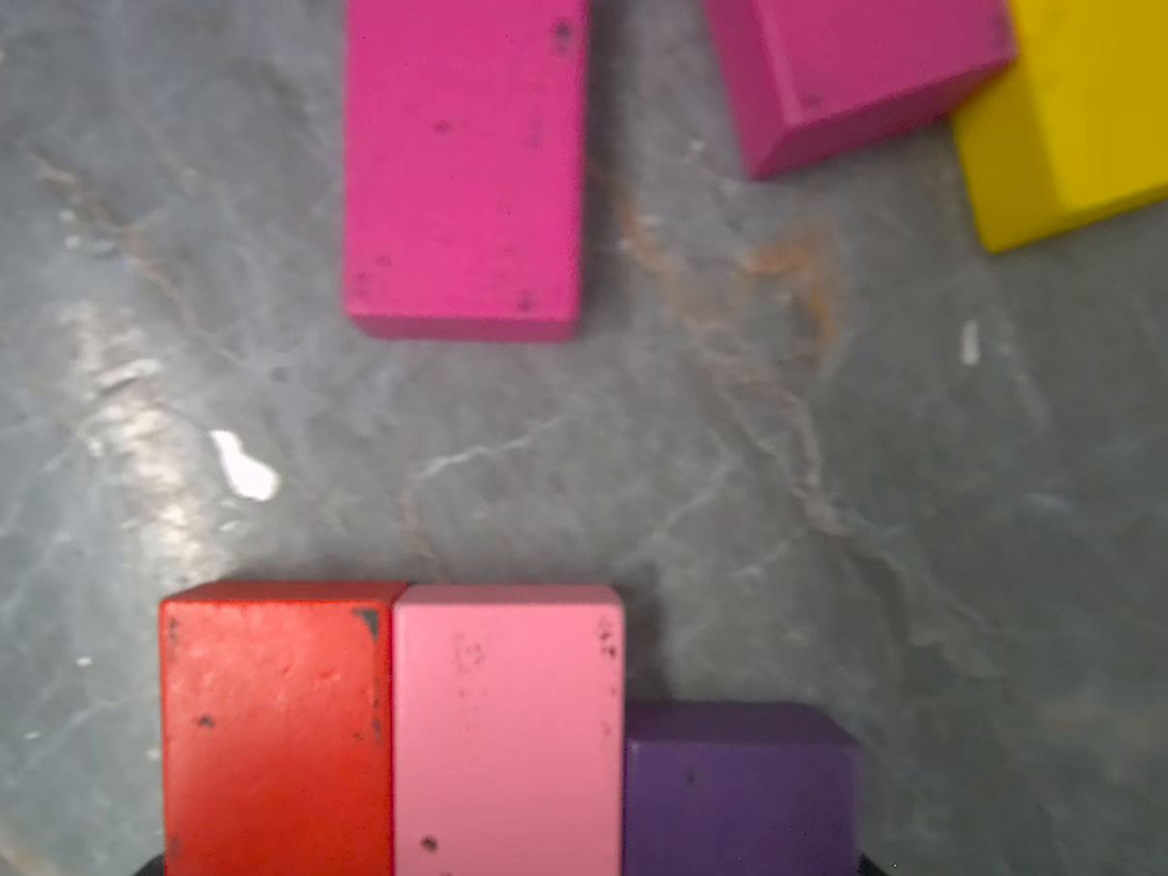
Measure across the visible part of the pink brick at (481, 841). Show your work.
Real size: about 2.8 cm
Opposite edges: (395, 841), (620, 841)
Size in the image = 620 - 395 = 225 px
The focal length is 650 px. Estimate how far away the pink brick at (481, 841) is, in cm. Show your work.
Depth = focal length * real size / size in the image = 650 * 2.8 / 225 = 8.1 cm
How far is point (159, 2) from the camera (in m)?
0.092
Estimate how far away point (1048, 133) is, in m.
0.076
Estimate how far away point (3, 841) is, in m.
0.099
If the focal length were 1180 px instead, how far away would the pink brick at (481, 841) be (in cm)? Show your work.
Depth = focal length * real size / size in the image = 1180 * 2.8 / 225 = 14.7 cm
